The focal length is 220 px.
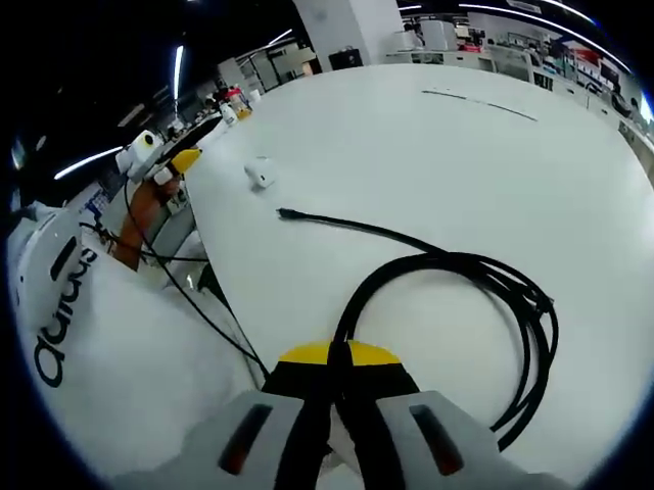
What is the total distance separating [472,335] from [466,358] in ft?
0.055

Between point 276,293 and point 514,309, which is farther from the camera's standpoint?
point 276,293

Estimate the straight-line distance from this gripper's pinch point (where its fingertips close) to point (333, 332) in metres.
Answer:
0.026

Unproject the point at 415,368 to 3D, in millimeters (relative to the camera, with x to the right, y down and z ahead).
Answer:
(48, 76, 117)

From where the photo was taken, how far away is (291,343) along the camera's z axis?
151 mm

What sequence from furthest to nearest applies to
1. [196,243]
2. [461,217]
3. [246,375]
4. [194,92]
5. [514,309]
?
1. [194,92]
2. [196,243]
3. [246,375]
4. [461,217]
5. [514,309]

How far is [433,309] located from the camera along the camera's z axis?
13.5 cm

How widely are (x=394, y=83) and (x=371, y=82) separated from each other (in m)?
0.116

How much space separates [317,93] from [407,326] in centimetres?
86.4

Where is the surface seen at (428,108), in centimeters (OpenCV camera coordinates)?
(17.4, -27.5, 32.9)

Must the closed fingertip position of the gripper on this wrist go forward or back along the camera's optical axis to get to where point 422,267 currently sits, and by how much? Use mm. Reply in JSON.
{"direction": "forward", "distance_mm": 28}

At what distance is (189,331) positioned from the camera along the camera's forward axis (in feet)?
0.696

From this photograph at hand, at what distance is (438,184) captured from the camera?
20.3 cm

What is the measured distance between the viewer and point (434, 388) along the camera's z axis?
104 mm

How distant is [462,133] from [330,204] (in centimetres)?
23.2

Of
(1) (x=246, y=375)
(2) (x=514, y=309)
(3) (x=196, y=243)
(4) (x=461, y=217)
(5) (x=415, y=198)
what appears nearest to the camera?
(2) (x=514, y=309)

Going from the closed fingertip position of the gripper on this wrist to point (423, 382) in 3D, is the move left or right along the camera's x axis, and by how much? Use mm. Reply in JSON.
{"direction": "right", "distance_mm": 41}

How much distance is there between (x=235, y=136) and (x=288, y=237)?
66.7 centimetres

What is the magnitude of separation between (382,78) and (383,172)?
668mm

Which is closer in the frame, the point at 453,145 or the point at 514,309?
the point at 514,309

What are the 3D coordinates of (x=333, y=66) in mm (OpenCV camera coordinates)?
(-80, -2550, 2205)

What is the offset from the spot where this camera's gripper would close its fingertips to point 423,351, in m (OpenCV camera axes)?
(0.043, 0.011, -0.006)

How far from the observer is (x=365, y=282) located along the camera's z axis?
0.158m

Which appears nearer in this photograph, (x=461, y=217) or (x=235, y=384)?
(x=461, y=217)

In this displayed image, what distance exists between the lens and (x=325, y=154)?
1.007 ft

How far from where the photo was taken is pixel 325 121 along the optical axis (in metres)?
0.407

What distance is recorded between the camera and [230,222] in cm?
28.0
